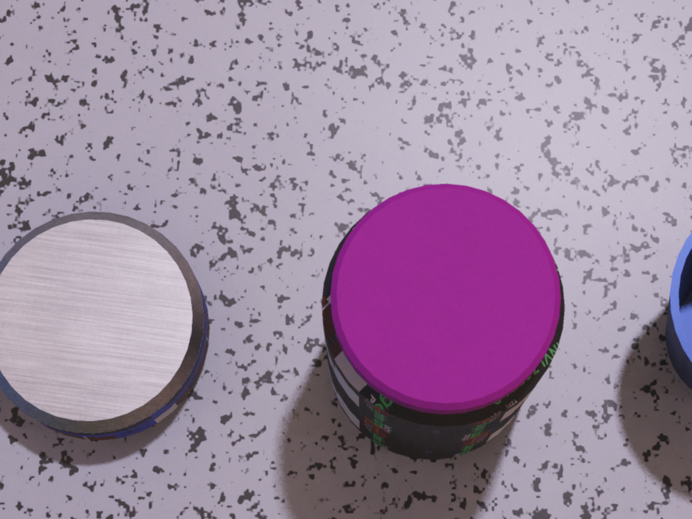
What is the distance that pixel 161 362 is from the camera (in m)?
0.71

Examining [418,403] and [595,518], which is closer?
[418,403]

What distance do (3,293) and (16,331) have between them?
0.02m

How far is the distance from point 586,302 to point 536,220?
3.8 centimetres

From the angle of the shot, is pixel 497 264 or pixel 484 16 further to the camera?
pixel 484 16

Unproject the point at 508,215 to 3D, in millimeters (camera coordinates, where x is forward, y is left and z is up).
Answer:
(603, -52, 14)

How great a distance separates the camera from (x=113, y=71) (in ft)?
2.51

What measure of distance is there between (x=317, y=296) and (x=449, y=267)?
15.3cm

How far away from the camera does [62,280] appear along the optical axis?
28.05 inches

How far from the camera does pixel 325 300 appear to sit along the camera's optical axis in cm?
61.7

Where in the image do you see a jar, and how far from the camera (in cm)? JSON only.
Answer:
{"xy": [440, 319], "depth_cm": 59.7}

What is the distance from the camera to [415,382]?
0.59 meters

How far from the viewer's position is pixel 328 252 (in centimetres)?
74.9

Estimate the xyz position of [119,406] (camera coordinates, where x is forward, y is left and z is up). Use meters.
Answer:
(0.703, 0.085, -0.055)

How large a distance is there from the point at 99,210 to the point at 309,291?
90 millimetres

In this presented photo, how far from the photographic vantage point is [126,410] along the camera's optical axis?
2.305ft

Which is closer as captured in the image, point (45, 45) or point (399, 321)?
point (399, 321)

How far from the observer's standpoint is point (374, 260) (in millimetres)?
601
